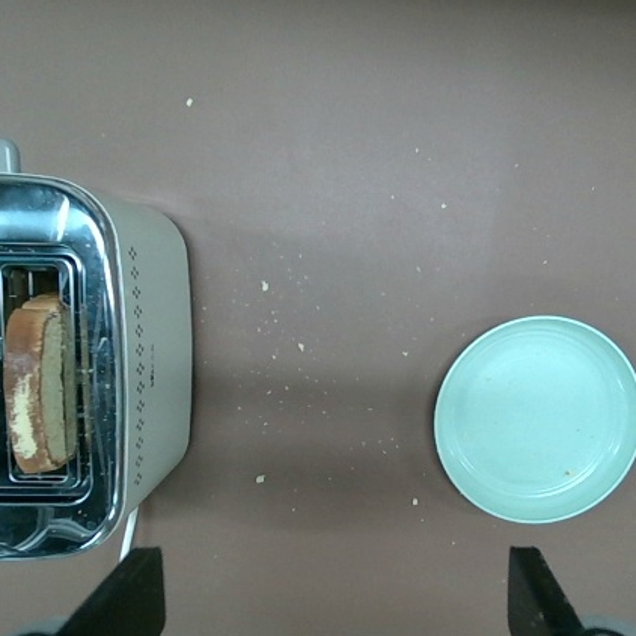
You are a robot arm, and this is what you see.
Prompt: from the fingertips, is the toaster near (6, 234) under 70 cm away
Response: yes

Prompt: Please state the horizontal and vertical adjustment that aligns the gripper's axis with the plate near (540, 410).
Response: You'd move 16.7 cm to the right and 4.2 cm down.

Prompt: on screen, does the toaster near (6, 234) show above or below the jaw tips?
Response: The toaster near (6, 234) appears above the jaw tips in the image.

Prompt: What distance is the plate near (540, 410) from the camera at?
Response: About 55.8 cm.

